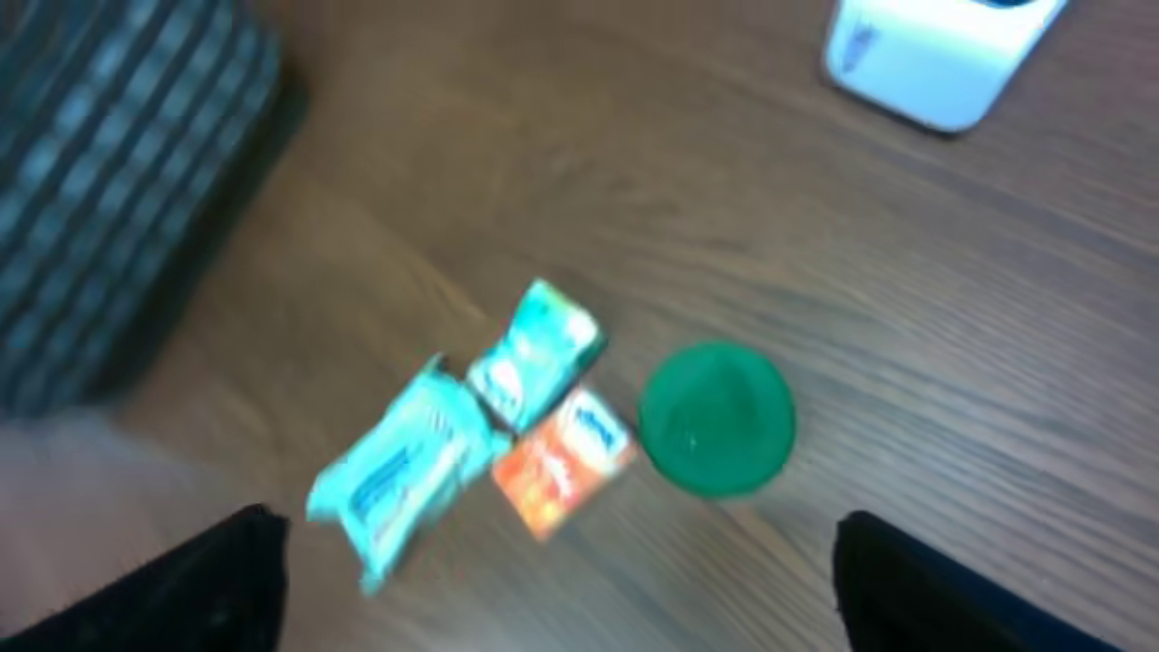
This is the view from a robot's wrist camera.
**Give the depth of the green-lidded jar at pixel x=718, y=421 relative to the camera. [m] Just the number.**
0.246

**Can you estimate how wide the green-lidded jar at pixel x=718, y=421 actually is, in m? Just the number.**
0.065

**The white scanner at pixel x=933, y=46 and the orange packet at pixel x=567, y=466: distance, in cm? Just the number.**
28.1

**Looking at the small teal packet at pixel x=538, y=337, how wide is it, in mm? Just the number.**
50

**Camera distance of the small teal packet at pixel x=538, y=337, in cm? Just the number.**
33.7

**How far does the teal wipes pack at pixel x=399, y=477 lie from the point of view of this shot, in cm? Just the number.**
35.1

